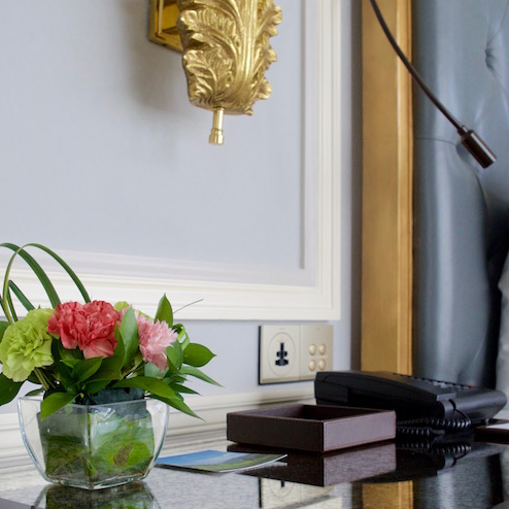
The square glass vase — real length (meters)? -> 0.14 meters
Give me the longest visible dimension of the black telephone. I need it in meters. -> 0.25 meters
How far off is the flower arrangement from whoever took this picture (meters)? -> 1.20 meters
